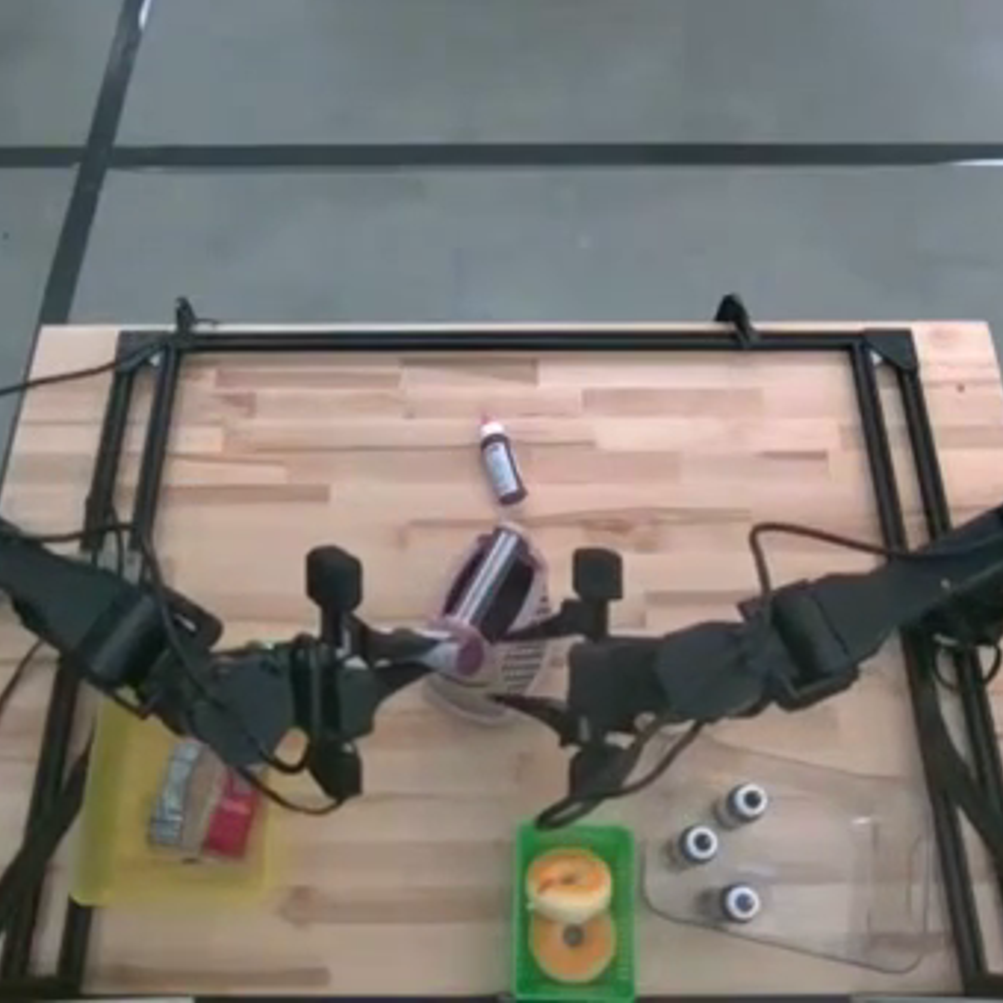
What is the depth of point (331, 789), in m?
0.704
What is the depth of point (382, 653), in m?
0.717
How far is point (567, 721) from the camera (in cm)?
70.3
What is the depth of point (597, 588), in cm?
69.9
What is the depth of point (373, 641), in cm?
69.8
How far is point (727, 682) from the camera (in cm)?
58.9
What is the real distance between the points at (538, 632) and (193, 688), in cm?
26.5
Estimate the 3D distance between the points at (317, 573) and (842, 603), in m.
0.376
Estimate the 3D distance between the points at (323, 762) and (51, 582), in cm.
23.5
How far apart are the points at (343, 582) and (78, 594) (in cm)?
17.7
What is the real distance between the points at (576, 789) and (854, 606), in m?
0.235
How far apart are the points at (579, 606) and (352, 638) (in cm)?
17.3
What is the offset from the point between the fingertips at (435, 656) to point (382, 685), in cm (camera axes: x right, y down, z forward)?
-3.9, 1.5, -3.7
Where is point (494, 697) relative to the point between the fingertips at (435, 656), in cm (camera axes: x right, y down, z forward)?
4.8, 2.7, -2.5
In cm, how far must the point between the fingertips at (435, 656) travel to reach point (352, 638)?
8.0
